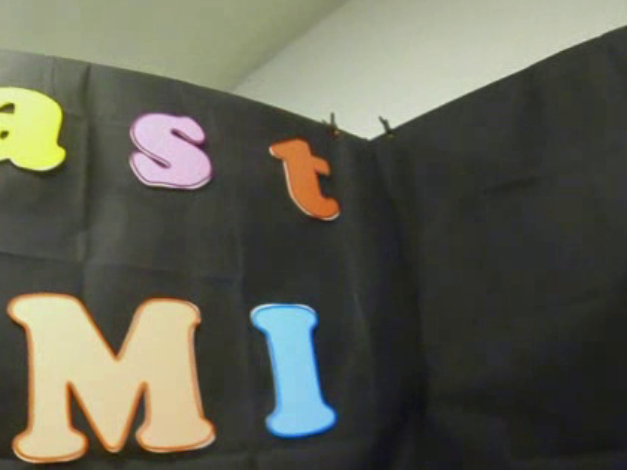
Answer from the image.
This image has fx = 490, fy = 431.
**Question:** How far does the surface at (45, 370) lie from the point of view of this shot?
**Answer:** 58.9 cm

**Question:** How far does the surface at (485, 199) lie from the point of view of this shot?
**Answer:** 111.0 cm

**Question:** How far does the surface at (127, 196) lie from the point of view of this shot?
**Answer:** 84.1 cm

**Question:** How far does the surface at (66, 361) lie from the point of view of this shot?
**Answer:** 61.7 cm

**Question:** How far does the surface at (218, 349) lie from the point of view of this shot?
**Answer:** 80.7 cm

